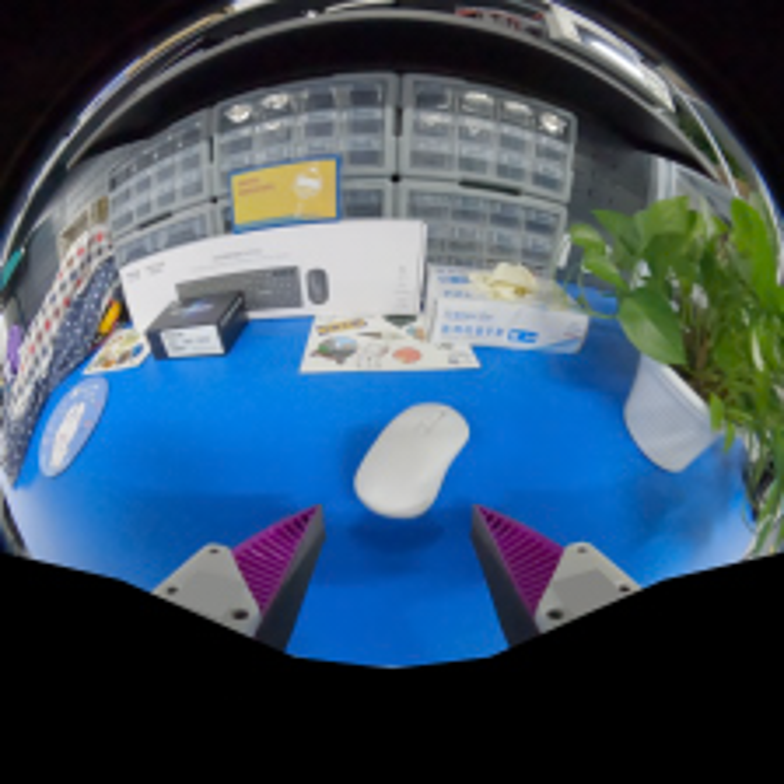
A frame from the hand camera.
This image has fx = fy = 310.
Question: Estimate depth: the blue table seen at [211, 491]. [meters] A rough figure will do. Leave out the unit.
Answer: 0.22

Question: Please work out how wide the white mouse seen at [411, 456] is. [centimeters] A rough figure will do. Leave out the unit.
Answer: 6

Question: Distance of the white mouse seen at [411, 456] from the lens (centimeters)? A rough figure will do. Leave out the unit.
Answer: 23

